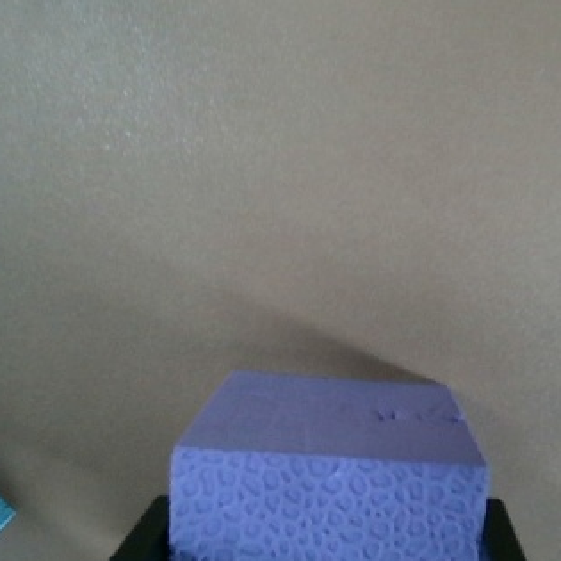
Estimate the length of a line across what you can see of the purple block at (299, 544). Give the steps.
Actual span ≈ 5.8 cm
Edges: (172, 541), (478, 549)
Apparent span = √((478 - 172)² + (549 - 541)²) = 306 px
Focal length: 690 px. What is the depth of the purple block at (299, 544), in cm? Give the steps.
Distance = focal length × actual span / apparent span = 690 × 5.8 / 306 = 13.1 cm
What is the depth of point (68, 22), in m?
0.18
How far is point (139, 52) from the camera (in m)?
0.18
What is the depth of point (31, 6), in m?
0.17
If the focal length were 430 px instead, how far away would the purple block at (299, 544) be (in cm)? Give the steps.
Distance = focal length × actual span / apparent span = 430 × 5.8 / 306 = 8.2 cm
